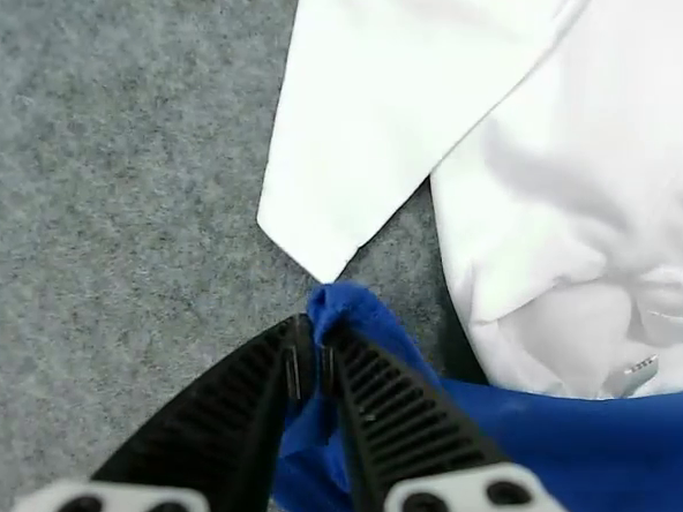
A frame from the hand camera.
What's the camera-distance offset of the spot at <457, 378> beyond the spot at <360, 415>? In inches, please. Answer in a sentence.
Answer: The spot at <457, 378> sits 3.6 in further back.
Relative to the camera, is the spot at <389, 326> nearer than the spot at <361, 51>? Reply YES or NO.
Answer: YES.
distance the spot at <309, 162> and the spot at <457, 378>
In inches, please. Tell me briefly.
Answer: About 3.6 in apart.
